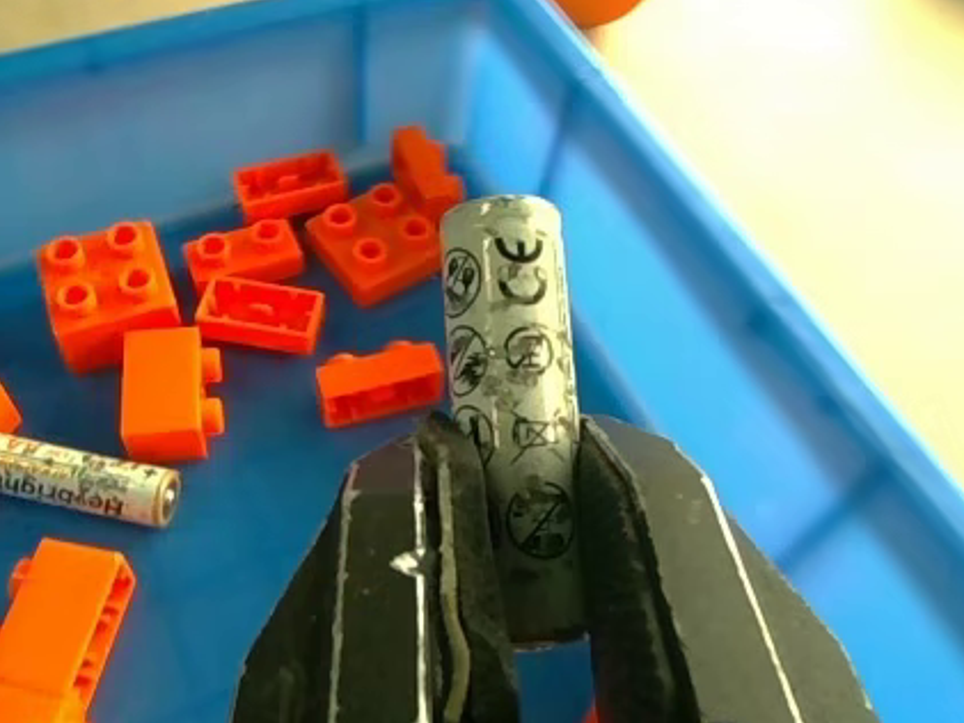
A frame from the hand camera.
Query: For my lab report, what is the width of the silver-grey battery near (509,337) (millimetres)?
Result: 13
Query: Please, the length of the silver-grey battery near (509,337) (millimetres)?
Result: 47
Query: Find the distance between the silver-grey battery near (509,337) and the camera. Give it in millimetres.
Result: 95
